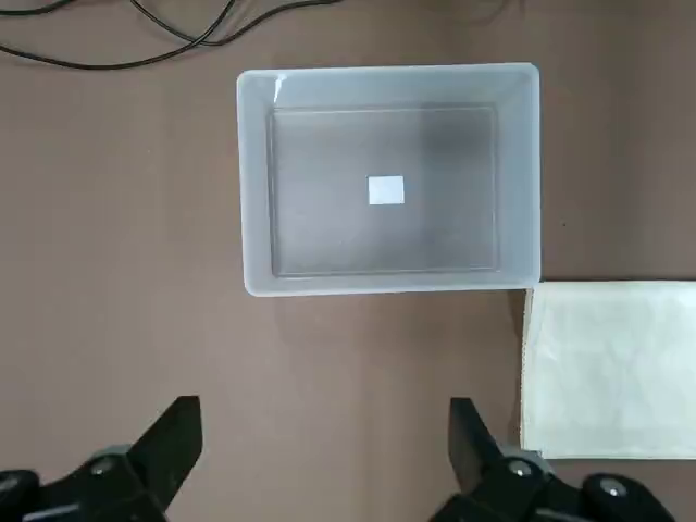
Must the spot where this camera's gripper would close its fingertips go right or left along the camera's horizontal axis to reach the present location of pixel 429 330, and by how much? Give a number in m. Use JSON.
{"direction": "right", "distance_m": 0.114}

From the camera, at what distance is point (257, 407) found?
1.865 ft

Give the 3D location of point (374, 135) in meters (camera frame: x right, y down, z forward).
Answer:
(0.032, -0.172, 0.550)

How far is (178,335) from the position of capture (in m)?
0.563

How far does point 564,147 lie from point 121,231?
23.40 inches

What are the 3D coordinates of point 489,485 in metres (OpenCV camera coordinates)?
(0.030, 0.047, 0.090)

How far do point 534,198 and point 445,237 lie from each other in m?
0.131

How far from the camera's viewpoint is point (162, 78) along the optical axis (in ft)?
1.787

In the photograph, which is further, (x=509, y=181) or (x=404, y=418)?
(x=404, y=418)

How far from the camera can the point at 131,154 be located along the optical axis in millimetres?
550

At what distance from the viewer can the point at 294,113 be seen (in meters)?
0.547

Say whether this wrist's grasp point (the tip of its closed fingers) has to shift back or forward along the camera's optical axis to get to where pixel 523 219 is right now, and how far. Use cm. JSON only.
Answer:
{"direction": "forward", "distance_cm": 32.7}

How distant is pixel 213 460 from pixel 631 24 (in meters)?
0.796

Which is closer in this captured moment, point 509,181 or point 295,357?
point 509,181

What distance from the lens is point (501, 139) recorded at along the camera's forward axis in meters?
0.539

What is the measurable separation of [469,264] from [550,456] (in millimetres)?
282

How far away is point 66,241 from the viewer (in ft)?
1.824

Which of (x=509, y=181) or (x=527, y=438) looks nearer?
(x=509, y=181)

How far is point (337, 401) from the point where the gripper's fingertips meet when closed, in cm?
43.2

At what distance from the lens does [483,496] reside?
0.085 m

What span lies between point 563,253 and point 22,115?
734 millimetres

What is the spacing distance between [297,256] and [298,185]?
9.3 centimetres

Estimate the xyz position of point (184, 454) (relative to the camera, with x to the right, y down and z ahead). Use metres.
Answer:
(-0.050, 0.057, 0.127)

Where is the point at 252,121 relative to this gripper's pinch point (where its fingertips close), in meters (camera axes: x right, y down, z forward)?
(-0.104, -0.219, 0.329)

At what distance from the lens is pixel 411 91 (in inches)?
19.95
